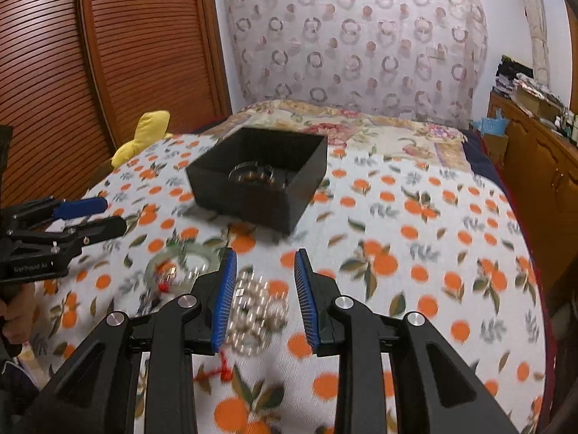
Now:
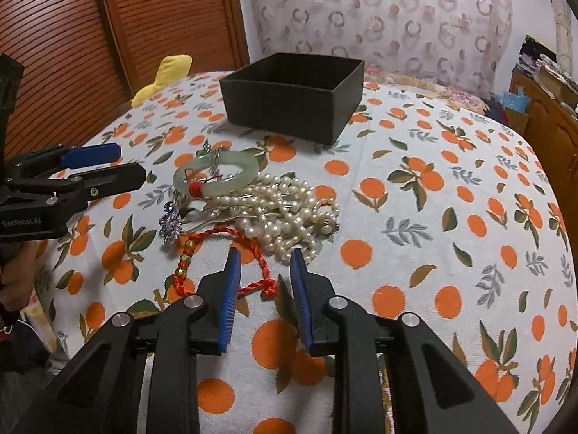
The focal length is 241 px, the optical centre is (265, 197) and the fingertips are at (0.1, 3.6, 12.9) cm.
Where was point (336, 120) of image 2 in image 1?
[293, 210]
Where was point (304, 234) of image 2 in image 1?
[256, 329]
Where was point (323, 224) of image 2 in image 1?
[273, 321]
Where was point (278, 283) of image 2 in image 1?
[234, 370]
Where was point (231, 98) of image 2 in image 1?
[197, 188]
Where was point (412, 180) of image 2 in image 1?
[365, 267]
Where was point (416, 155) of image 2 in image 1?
[373, 237]
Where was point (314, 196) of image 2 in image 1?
[267, 293]
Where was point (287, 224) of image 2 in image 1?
[241, 321]
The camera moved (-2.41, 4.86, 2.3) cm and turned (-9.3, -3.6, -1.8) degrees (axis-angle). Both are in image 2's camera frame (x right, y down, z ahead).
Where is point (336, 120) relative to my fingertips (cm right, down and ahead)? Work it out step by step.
Same point in image 1: (293, 210)
Lens distortion: too large to triangulate
Depth by eye ≈ 20.6 cm
Right of the camera ≈ 6.5 cm
Down from the camera ≈ -7.0 cm
From the fingertips = (right, down, depth) - fingertips = (6.5, -7.0, 20.6) - (0.1, 3.6, 12.9) = (6.4, -10.6, 7.7) cm
Is that point where the fingertips would close? no
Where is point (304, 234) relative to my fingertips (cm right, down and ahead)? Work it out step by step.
Same point in image 1: (256, 329)
Lens distortion: too large to triangulate
Depth by eye ≈ 15.0 cm
Right of the camera = (x - centre x) · depth / focal length = (304 - 265) · 15.0 / 241 = 2.4 cm
Down from the camera = (y - centre y) · depth / focal length = (234 - 197) · 15.0 / 241 = 2.3 cm
From the fingertips = (right, down, depth) - fingertips = (2.4, 2.3, 15.0) - (0.1, 3.6, 12.9) = (2.3, -1.3, 2.1) cm
Is that point where the fingertips would close? no
